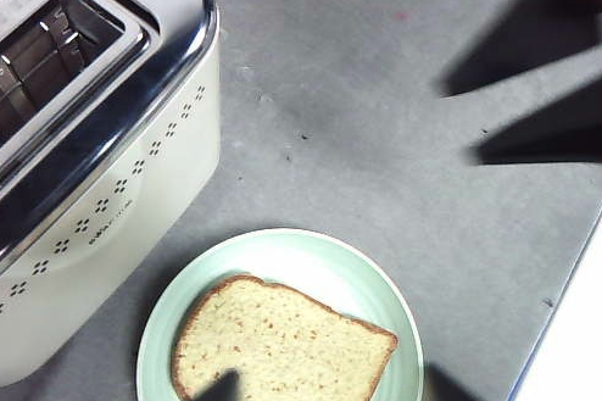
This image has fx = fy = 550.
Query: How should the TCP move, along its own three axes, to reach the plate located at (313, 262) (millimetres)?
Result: left: 16, down: 92, forward: 298
